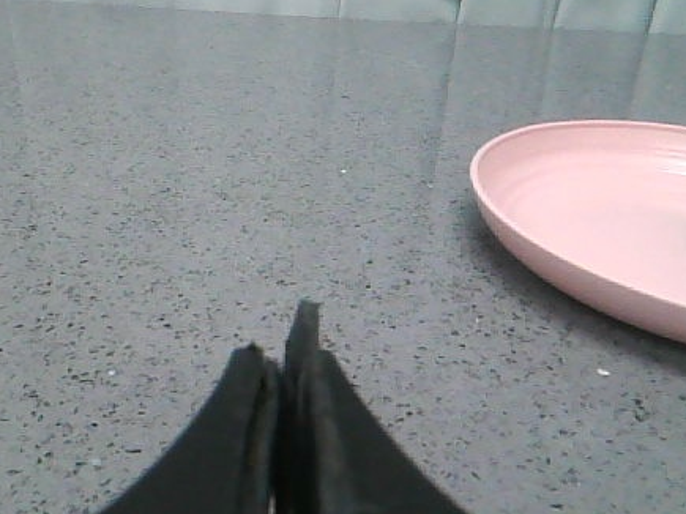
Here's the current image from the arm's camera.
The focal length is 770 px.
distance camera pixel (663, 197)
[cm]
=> That's 38.5 cm.
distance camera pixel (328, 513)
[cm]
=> That's 7.7 cm.
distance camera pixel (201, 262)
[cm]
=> That's 30.4 cm.
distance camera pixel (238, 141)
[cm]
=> That's 43.0 cm.
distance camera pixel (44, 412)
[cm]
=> That's 22.1 cm.
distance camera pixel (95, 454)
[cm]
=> That's 20.8 cm.
